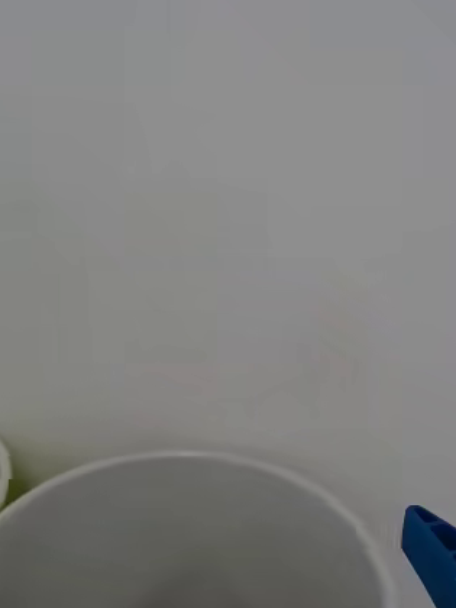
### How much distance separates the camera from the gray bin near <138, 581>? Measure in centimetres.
The camera is 35.5 centimetres from the gray bin near <138, 581>.

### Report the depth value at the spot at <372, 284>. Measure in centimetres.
29.6 centimetres or so.

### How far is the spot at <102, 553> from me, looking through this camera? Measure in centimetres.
Its depth is about 33.8 centimetres.

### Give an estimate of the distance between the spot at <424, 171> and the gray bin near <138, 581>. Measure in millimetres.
Around 296 millimetres, point to point.

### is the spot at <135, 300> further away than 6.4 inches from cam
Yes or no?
Yes.

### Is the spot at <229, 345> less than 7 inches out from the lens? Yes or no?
No.

